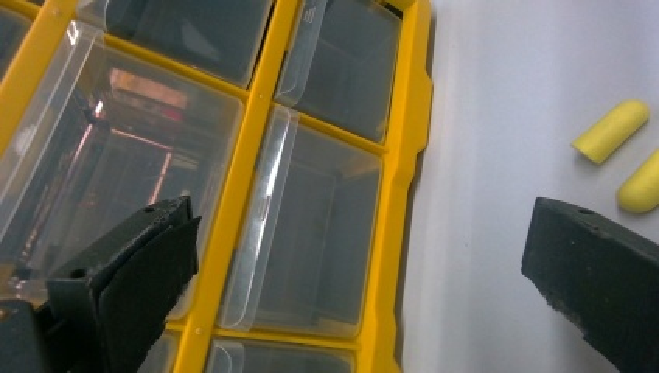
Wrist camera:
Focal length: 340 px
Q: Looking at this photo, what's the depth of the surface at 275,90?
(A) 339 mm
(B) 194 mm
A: B
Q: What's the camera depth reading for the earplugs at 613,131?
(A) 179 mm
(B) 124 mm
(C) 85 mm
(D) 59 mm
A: B
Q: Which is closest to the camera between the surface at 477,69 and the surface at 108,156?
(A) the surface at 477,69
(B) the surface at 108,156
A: B
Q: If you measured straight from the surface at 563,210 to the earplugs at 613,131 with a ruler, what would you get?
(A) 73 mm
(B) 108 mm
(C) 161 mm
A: A
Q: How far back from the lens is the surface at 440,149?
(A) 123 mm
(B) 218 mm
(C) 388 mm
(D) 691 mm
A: B
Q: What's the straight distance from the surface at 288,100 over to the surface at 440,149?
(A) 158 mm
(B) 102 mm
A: B
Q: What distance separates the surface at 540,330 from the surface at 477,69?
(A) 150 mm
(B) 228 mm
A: A
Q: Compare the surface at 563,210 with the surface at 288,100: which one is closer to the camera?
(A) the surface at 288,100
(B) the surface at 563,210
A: B
